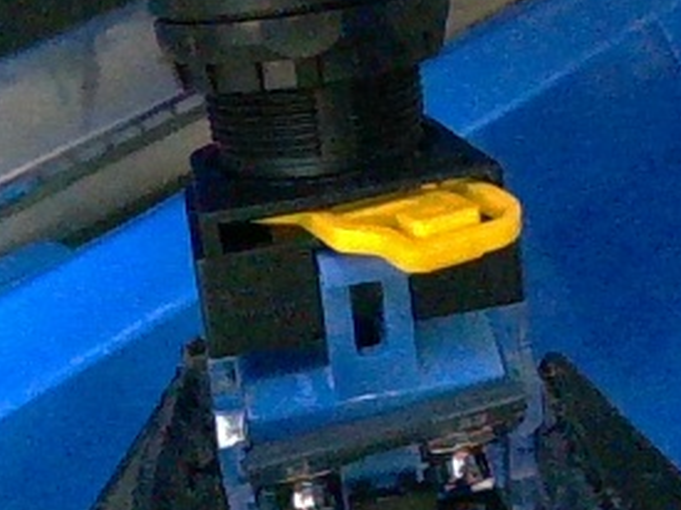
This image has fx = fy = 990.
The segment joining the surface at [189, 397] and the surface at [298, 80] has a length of 2.9 centimetres.
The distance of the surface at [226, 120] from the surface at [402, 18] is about 1.9 centimetres.
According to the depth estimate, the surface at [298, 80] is 8.3 centimetres from the camera.
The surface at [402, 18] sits 8.4 centimetres from the camera.
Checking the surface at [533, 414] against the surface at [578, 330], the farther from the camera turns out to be the surface at [578, 330].
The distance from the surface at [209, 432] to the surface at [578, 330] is 35.7 centimetres.
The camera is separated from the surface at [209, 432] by 8.5 centimetres.
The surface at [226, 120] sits 9.0 centimetres from the camera.
